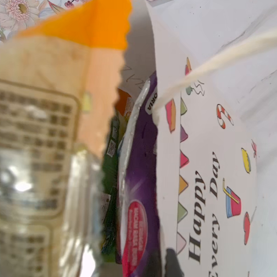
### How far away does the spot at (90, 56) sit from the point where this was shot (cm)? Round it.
around 6 centimeters

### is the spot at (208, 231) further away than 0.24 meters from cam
no

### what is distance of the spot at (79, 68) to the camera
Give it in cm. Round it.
around 6 centimeters

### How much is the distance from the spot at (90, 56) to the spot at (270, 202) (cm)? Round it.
around 34 centimeters

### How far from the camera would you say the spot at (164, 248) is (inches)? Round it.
around 3 inches

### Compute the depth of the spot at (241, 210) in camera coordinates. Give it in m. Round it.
around 0.18 meters

